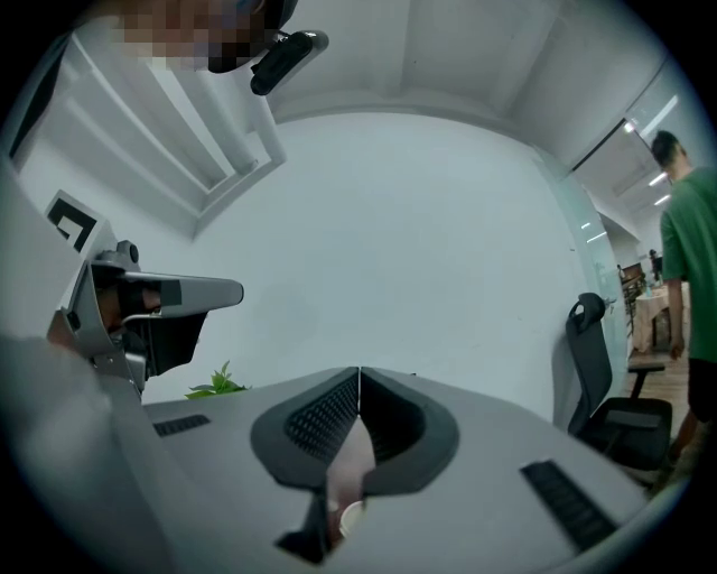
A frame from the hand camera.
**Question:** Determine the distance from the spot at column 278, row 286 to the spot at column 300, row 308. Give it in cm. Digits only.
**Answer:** 11.7

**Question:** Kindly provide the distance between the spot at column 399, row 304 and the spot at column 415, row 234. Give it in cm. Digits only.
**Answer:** 26.9

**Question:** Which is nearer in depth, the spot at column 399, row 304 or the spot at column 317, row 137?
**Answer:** spot at column 399, row 304

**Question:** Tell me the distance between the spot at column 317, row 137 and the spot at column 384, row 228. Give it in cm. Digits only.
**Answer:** 69.8

